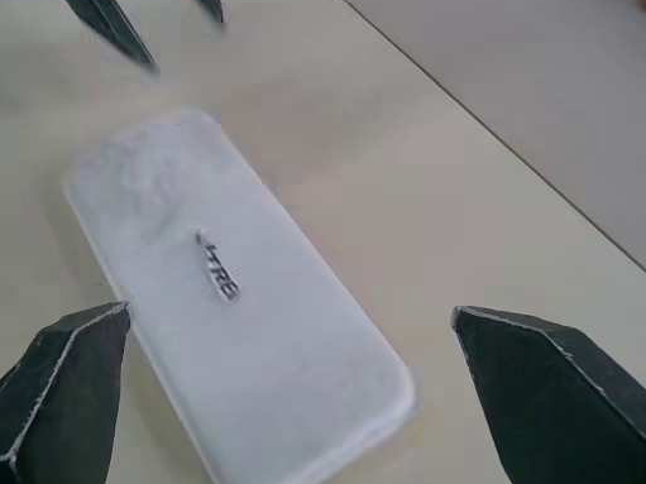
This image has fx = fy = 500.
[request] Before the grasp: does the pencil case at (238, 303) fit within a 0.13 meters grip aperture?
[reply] Yep.
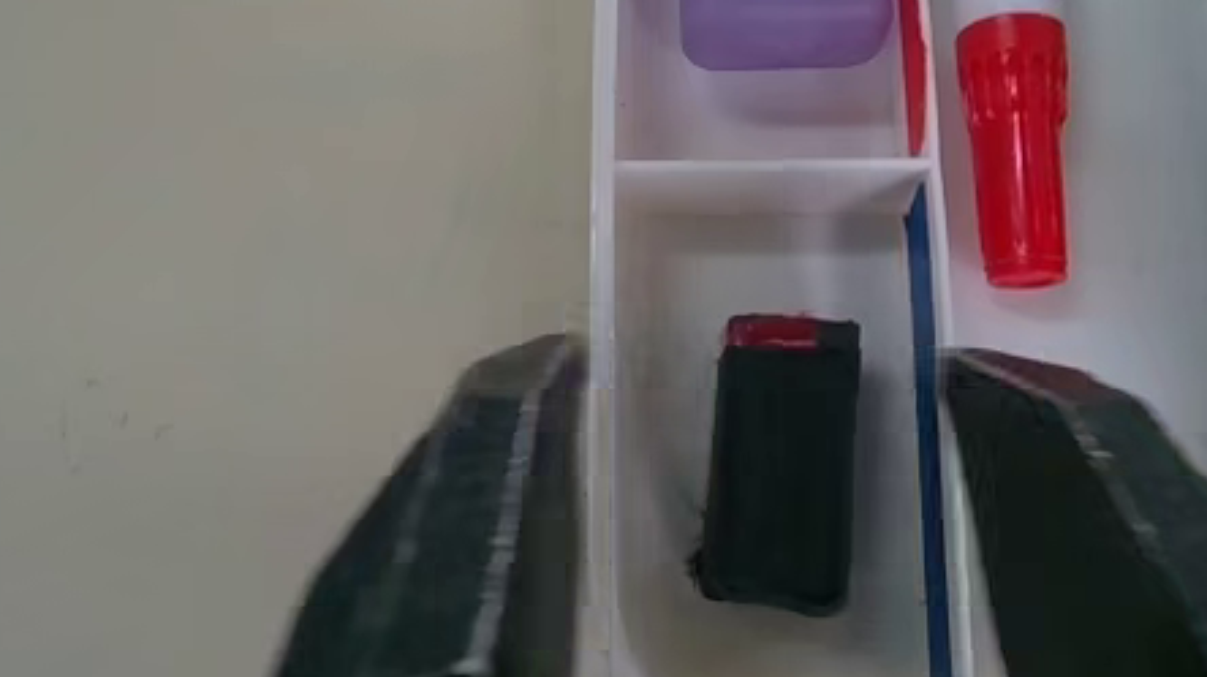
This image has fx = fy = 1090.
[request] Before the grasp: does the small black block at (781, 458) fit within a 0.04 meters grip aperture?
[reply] Yep.
